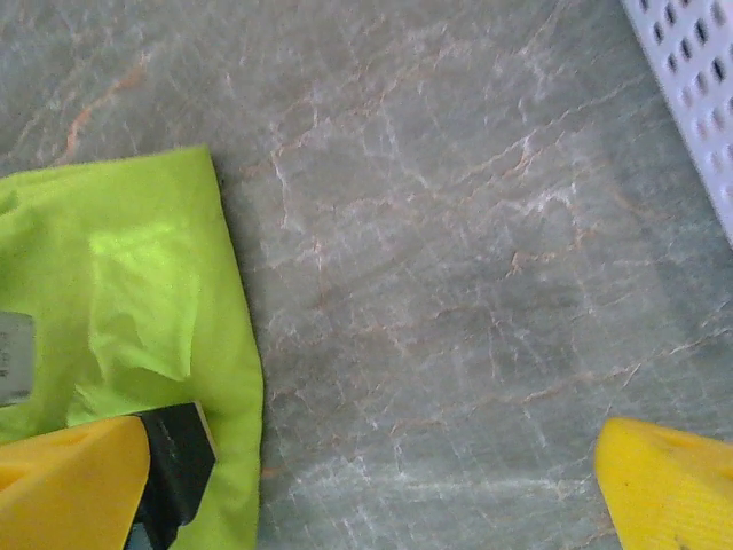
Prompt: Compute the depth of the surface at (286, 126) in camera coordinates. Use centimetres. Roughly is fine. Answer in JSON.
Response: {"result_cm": 26}

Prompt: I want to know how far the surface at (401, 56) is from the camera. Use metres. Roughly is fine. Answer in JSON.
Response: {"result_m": 0.24}

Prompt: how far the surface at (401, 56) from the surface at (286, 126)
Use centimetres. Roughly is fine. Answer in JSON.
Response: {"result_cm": 7}

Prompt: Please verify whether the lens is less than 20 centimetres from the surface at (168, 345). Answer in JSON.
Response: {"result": false}

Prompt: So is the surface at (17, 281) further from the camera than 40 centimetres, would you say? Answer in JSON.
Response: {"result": false}

